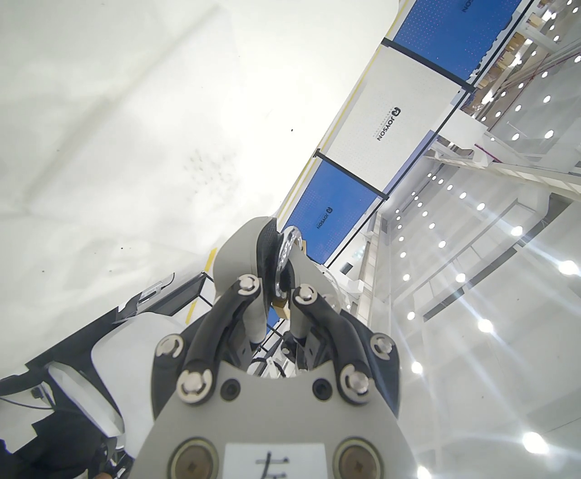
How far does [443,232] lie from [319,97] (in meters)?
10.662

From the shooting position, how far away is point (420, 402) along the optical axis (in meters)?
6.448

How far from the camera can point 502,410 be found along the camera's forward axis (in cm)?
498.2

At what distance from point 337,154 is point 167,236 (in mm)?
3185

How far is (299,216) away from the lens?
3.710m

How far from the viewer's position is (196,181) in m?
0.268

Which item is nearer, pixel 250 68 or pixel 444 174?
pixel 250 68

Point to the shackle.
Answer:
(284, 253)

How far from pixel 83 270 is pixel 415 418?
364.27 inches

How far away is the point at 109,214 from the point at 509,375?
889.5 cm

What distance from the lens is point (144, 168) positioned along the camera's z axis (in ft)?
0.637

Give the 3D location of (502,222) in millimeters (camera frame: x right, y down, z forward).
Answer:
(7833, -621, 7264)

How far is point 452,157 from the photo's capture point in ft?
30.608

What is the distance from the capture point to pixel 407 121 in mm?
2531

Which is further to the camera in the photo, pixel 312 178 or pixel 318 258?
pixel 318 258

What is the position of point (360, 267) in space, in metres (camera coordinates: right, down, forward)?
(3.563, 1.250, 9.892)

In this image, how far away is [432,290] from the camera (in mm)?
7953

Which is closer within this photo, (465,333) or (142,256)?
(142,256)
